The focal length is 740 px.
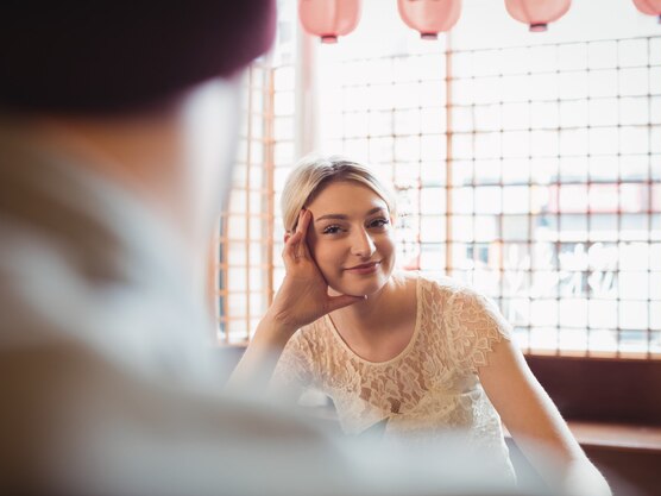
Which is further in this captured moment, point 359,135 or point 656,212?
point 359,135

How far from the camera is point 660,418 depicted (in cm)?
310

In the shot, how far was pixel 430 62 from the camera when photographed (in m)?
3.46

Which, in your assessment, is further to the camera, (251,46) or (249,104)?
(249,104)

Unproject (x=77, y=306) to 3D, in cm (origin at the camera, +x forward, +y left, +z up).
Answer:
(24, 8, -2)

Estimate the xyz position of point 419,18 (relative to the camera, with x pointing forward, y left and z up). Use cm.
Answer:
(235, -28, 73)

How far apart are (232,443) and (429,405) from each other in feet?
5.01

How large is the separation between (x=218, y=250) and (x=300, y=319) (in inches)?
67.9

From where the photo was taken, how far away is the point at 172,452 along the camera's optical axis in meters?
0.24

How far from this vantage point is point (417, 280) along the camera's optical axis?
5.91 ft

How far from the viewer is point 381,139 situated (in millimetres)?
3494

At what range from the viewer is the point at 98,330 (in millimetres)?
245

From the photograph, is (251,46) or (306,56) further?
(306,56)

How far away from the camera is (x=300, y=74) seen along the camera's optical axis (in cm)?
326

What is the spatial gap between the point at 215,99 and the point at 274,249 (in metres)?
3.23

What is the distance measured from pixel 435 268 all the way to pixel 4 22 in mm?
3116

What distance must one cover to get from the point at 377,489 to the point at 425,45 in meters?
3.45

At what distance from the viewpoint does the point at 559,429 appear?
1.44 meters

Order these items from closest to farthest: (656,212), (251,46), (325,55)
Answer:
1. (251,46)
2. (656,212)
3. (325,55)

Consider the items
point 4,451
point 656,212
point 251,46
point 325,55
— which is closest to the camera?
point 4,451

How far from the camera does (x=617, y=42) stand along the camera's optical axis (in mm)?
3097

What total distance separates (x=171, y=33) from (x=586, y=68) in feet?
10.2

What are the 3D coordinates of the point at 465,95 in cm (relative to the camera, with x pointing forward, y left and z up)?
(337, -61, 69)
